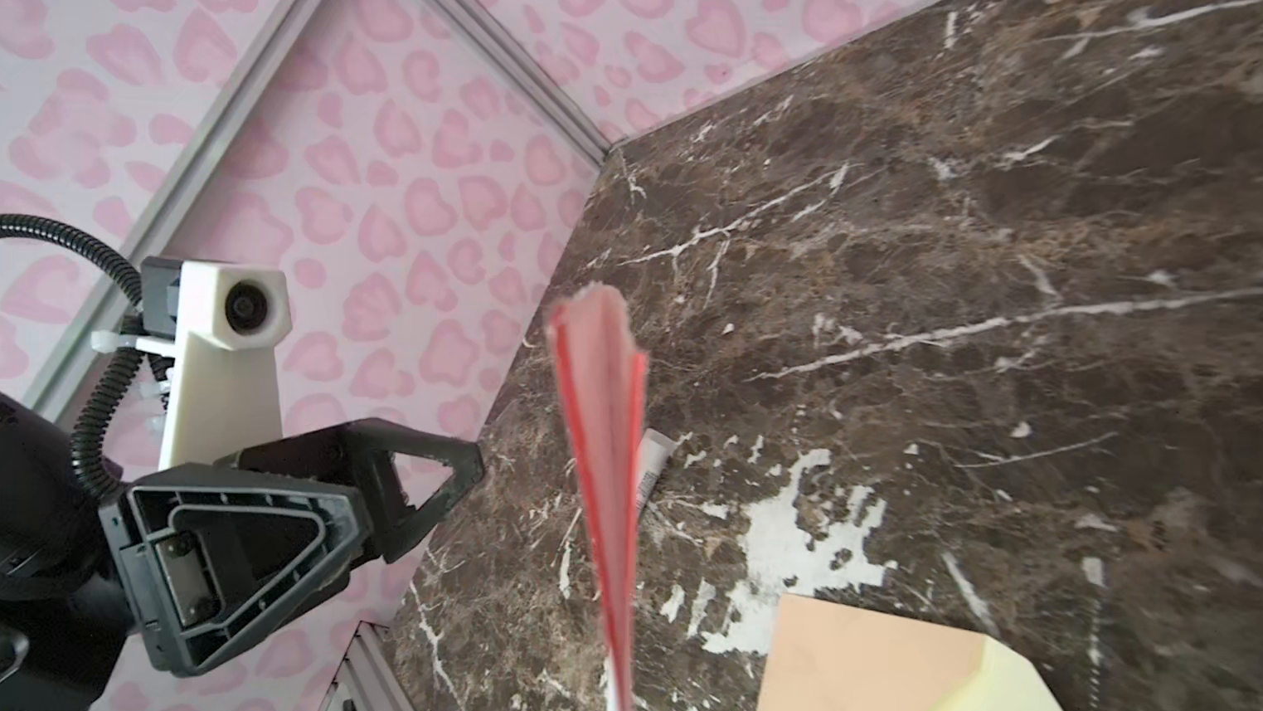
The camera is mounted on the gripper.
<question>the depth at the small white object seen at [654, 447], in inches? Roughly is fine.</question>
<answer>17</answer>
